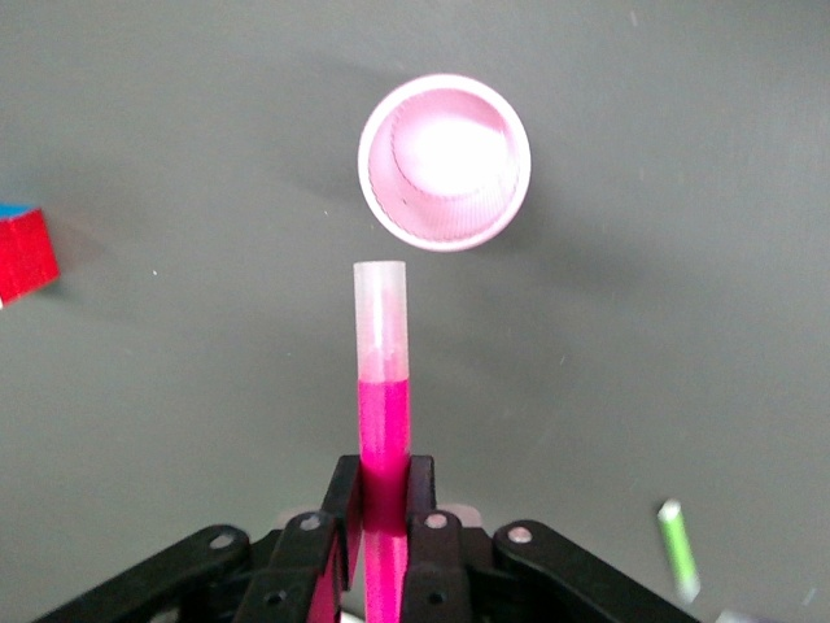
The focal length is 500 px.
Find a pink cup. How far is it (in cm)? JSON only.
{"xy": [445, 149], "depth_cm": 34.7}
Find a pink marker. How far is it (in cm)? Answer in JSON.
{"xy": [379, 279], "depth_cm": 14.4}
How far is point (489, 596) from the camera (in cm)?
10.8
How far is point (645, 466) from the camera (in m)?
0.47
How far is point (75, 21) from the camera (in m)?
0.33
